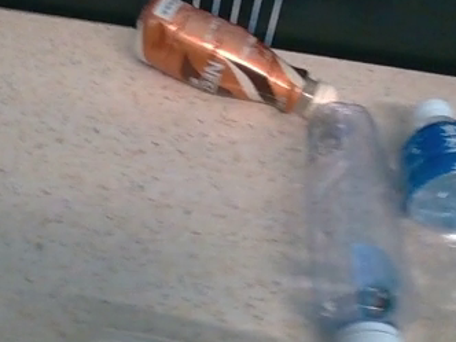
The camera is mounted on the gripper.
**Question:** When the yellow-orange bottle at (184, 40) and the blue-labelled bottle at (364, 287) are slid together sideways, which edge of the yellow-orange bottle at (184, 40) makes contact, right or left?
**Answer:** right

**Question:** Is the blue-labelled bottle at (364, 287) neither right of the centre nor in the exact middle of the photo?
**Answer:** no

**Question:** Zoomed in at the bottom of this image and scrolling up, which of the yellow-orange bottle at (184, 40) or the blue-labelled bottle at (364, 287) comes into view first?
**Answer:** the blue-labelled bottle

**Question:** A robot ignoring depth compares the image sizes of the blue-labelled bottle at (364, 287) and the yellow-orange bottle at (184, 40). Would it overestimate or underestimate the true size of the yellow-orange bottle at (184, 40) relative to the blue-labelled bottle at (364, 287)?
**Answer:** underestimate

**Question:** With y pointing up, when moving the mouse from the blue-labelled bottle at (364, 287) to the yellow-orange bottle at (184, 40), is the vertical offset negative or positive?
**Answer:** positive

**Question:** A rangefinder aimed at the yellow-orange bottle at (184, 40) accidentally measured the blue-labelled bottle at (364, 287) instead. Is the resulting reading for the yellow-orange bottle at (184, 40) too high or too low?
**Answer:** too low

